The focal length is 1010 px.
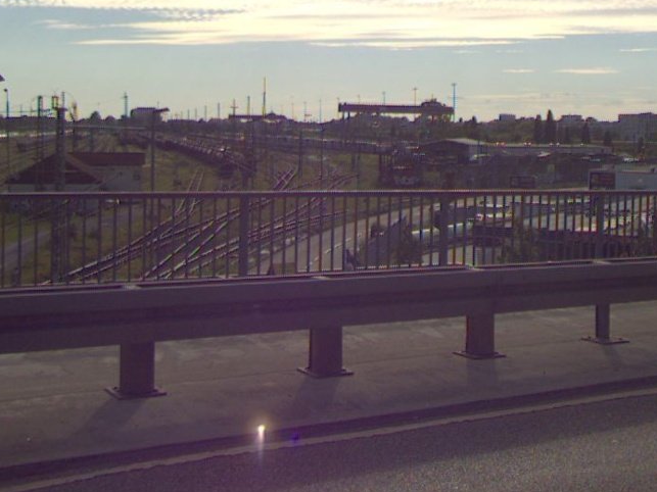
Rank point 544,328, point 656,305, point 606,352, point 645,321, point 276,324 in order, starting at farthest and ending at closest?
point 656,305 > point 645,321 > point 544,328 > point 606,352 > point 276,324

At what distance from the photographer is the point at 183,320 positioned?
5918mm

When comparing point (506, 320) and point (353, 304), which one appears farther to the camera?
point (506, 320)

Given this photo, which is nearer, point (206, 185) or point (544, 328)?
point (544, 328)

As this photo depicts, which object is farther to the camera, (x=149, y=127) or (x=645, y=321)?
(x=149, y=127)

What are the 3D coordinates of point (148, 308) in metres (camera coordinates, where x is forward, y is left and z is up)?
(5.85, 1.03, -0.34)

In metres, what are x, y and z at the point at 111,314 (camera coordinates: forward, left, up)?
(5.77, 1.23, -0.37)

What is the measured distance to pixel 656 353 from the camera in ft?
25.4

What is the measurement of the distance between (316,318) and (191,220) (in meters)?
3.08

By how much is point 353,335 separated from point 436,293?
1.09 m

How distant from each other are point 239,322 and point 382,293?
1.10 metres

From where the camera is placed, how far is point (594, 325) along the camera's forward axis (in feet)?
27.0

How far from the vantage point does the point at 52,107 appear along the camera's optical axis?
5406 cm

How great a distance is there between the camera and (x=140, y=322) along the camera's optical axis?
579 cm

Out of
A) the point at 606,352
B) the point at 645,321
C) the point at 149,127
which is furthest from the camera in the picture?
the point at 149,127

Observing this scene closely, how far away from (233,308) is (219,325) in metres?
0.13

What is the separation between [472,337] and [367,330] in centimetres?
92

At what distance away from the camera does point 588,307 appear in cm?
824

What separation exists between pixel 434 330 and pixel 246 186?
2334mm

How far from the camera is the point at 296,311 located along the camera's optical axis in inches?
248

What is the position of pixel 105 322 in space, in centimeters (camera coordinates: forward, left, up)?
(572, 125, -40)

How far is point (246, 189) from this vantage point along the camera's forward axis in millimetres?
9348

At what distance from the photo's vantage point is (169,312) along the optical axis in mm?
5930
